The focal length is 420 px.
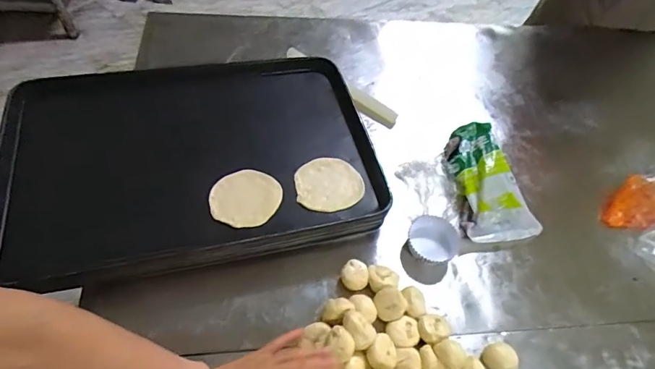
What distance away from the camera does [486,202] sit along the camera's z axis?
0.760 meters

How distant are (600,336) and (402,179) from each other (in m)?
0.406

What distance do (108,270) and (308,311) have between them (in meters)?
0.286

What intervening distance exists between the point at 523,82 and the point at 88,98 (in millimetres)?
934

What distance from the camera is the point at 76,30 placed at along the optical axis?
1.749m

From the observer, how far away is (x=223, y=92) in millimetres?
797

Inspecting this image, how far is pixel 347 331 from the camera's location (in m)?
0.583

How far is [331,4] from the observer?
8.022ft

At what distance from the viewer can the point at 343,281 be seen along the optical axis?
0.661m

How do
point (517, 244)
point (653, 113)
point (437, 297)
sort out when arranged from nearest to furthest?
point (437, 297)
point (517, 244)
point (653, 113)

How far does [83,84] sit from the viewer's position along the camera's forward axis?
73.9 centimetres

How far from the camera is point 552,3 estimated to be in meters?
1.203

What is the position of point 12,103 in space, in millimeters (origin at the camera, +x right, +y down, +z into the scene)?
(-508, -130, 685)

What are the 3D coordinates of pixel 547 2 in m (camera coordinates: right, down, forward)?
(0.635, -0.525, 1.225)

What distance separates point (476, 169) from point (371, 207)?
0.229 meters

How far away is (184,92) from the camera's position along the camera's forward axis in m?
0.776

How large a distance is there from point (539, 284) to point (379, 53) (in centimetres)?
60.5

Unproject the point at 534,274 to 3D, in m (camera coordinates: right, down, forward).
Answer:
(0.351, 0.153, 0.721)

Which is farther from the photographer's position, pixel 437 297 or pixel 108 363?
pixel 437 297

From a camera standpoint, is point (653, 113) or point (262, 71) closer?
point (262, 71)

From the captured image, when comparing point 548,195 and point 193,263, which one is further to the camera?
point 548,195

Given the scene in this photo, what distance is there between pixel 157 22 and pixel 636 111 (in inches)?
43.95

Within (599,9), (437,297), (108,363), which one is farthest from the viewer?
(599,9)
